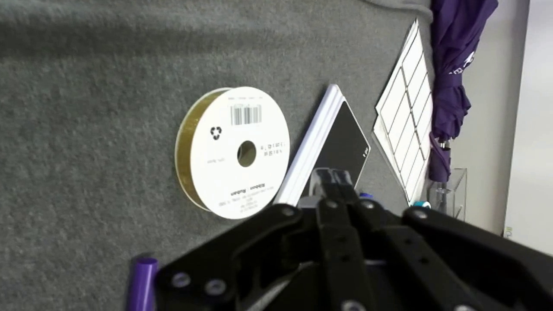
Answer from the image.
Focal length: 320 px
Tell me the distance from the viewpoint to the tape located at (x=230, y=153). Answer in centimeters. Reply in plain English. Measured from the camera, the tape located at (x=230, y=153) is 22.9 centimeters away.
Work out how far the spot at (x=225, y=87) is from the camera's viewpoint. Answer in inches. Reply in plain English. The camera is separated from the spot at (x=225, y=87) by 9.7 inches.
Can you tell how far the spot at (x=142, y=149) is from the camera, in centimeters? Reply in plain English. Along the camera's viewing axis, the spot at (x=142, y=149) is 20.1 centimeters out.
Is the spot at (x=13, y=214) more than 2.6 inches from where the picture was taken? yes
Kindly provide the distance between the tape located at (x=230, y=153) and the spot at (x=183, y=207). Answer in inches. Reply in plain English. The actual distance between the tape located at (x=230, y=153) and the spot at (x=183, y=207) is close to 2.0 inches.
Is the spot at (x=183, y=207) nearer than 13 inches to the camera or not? yes
